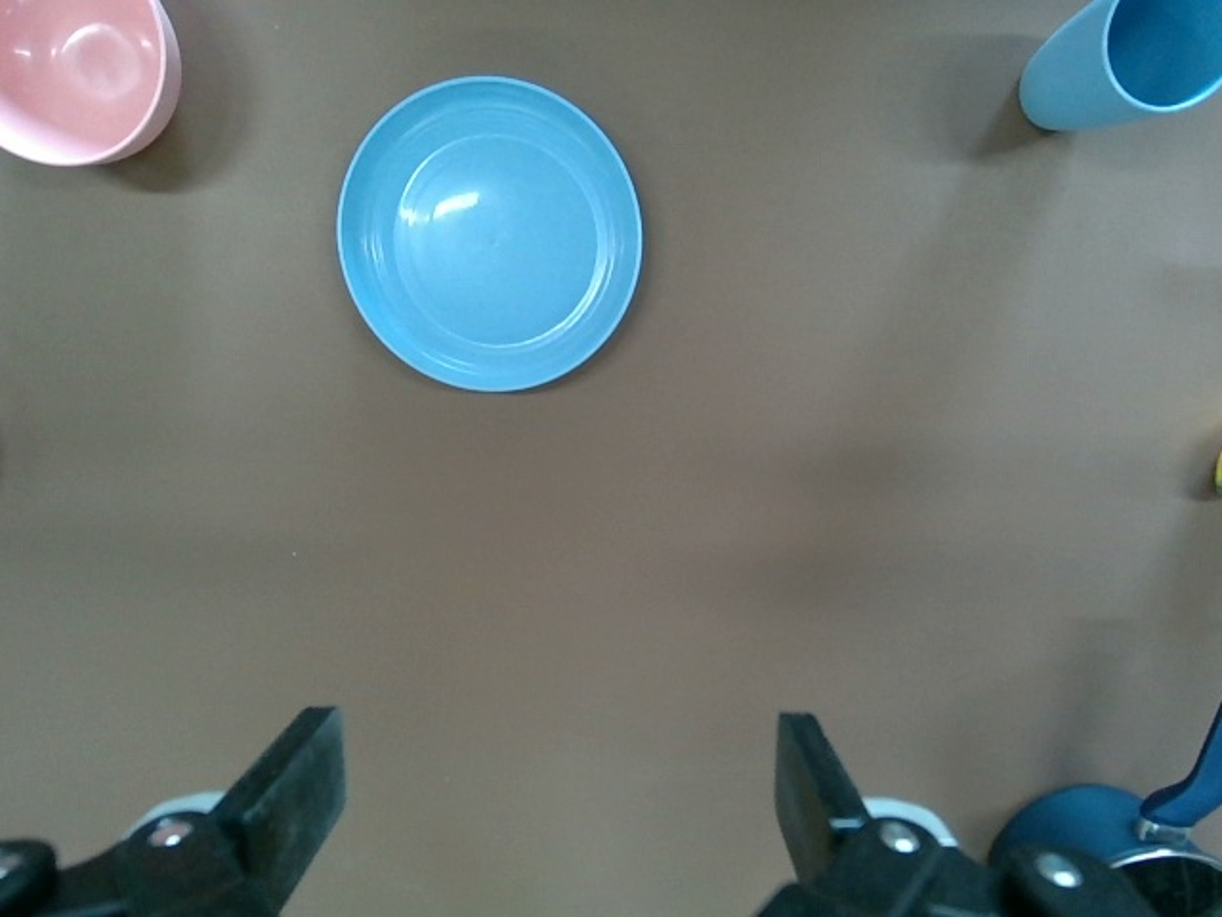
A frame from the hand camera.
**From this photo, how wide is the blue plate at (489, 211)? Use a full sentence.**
The real-world width of the blue plate at (489, 211) is close to 20.0 centimeters.

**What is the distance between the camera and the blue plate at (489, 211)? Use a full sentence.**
The picture puts the blue plate at (489, 211) at a depth of 49.7 centimeters.

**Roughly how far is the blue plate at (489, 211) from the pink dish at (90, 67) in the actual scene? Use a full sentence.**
The actual distance between the blue plate at (489, 211) and the pink dish at (90, 67) is close to 26.4 centimeters.

